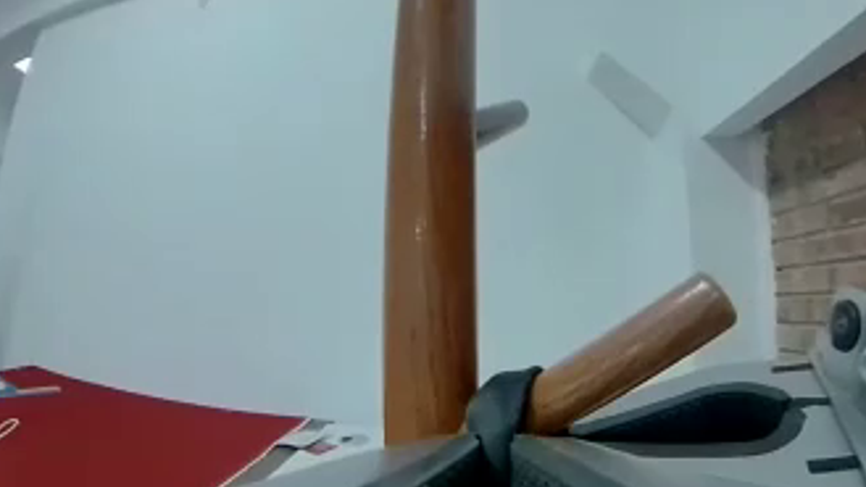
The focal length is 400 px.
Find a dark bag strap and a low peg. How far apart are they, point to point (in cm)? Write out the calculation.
Dark bag strap: at (501, 427), depth ≈ 9.1 cm
Low peg: at (627, 354), depth ≈ 9.3 cm
Gap across the image ≈ 3.6 cm
Depth gap = 9.3 - 9.1 = 0.2 cm
Distance = √(gap across the image² + depth gap²) = √(3.6² + 0.2²) = 3.6 cm
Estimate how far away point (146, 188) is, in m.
0.858
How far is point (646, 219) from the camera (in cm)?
87.4
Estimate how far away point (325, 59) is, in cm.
89.7
